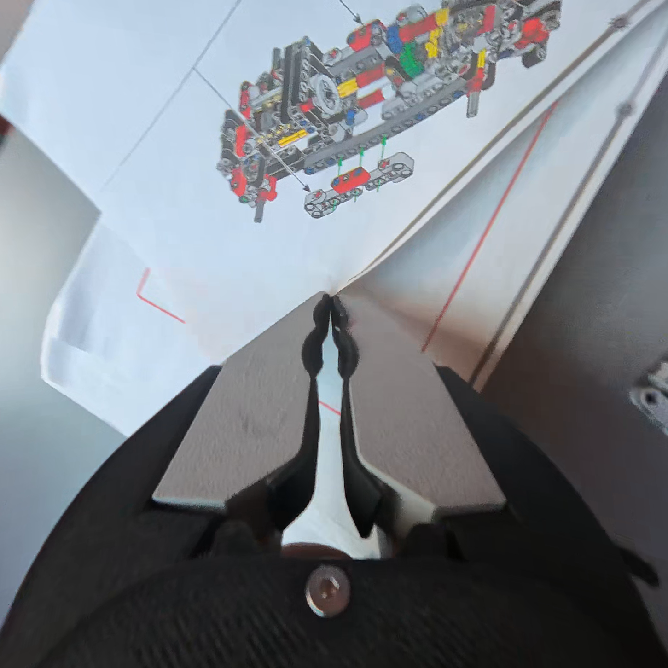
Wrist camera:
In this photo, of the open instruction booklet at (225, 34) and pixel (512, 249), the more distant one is the open instruction booklet at (225, 34).
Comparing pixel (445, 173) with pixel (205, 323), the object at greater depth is pixel (205, 323).
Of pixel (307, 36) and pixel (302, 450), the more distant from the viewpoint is pixel (307, 36).
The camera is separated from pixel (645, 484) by 14.3 centimetres.
